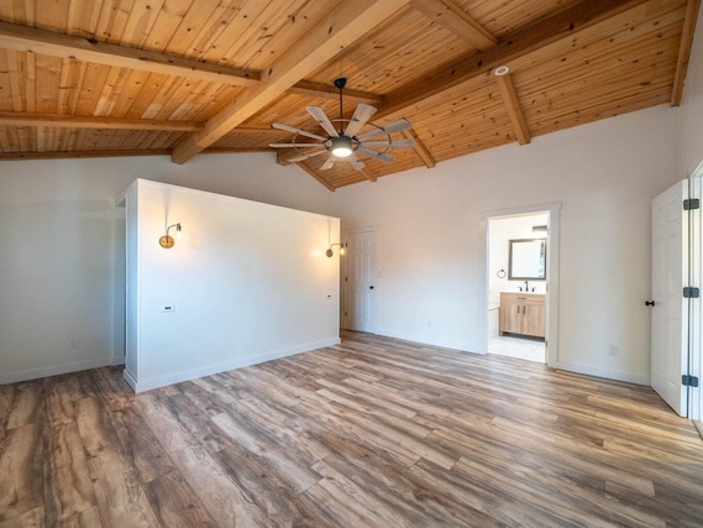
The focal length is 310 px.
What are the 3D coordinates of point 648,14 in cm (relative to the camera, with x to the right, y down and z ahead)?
(244, -206, 264)

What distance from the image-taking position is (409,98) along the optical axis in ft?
12.8

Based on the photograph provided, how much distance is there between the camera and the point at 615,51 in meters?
3.17

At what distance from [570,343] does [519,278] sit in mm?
2710

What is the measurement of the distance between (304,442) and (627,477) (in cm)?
226

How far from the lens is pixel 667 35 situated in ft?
9.73

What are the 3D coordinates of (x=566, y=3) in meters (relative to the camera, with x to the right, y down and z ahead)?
(1.82, -2.21, 2.69)

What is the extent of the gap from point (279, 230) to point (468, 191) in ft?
10.4

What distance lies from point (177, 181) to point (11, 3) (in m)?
3.25

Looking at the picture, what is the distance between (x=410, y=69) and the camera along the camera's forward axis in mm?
3532

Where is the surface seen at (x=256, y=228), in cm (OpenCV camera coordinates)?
(-143, -54, 458)

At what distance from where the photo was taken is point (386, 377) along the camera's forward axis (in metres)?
3.98

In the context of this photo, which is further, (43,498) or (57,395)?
(57,395)

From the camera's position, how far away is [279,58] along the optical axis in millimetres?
2683

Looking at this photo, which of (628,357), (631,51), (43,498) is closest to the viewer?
(43,498)

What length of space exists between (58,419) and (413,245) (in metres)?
5.27

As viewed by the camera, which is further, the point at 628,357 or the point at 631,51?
the point at 628,357

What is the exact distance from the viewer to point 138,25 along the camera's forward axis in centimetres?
206

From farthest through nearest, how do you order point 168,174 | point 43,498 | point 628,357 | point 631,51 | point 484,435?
point 168,174 > point 628,357 > point 631,51 > point 484,435 > point 43,498

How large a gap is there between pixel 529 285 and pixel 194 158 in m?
6.93

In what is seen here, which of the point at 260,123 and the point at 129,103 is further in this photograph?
the point at 260,123

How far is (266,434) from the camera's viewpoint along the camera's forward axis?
2.61m

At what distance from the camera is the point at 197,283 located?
13.0 ft
